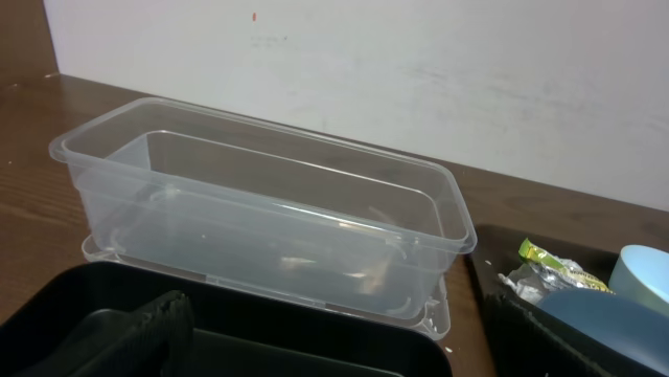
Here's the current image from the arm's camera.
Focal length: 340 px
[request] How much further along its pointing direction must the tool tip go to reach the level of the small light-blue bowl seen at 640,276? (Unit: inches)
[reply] Approx. 7.6 inches.
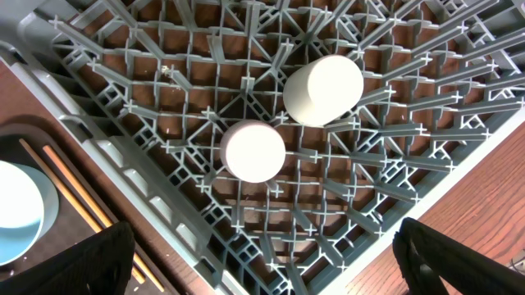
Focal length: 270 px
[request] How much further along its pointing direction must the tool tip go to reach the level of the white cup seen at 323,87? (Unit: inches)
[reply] Approx. 7.3 inches.
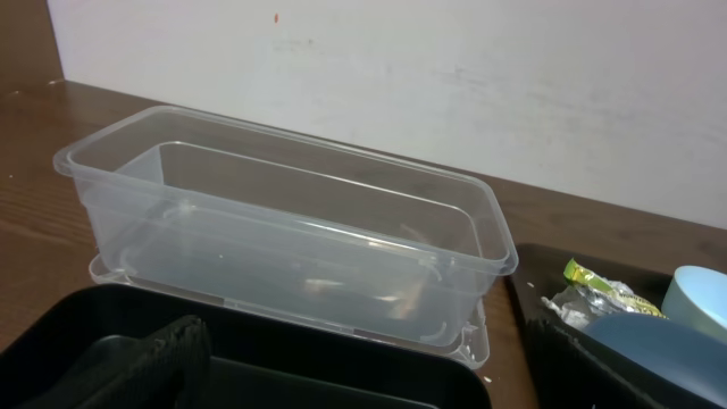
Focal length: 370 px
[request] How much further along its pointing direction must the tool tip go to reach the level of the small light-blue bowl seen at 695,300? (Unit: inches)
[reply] Approx. 7.6 inches.
